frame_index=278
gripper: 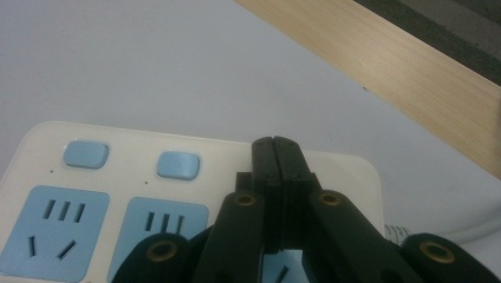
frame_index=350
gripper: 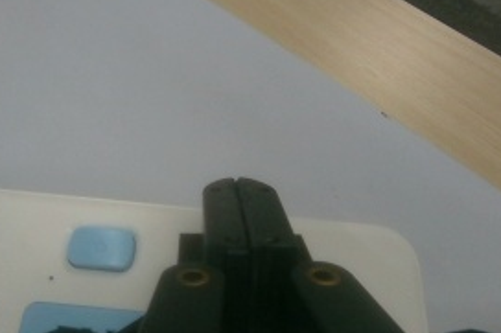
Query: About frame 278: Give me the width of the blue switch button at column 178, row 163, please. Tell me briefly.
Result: Close to 1.2 cm.
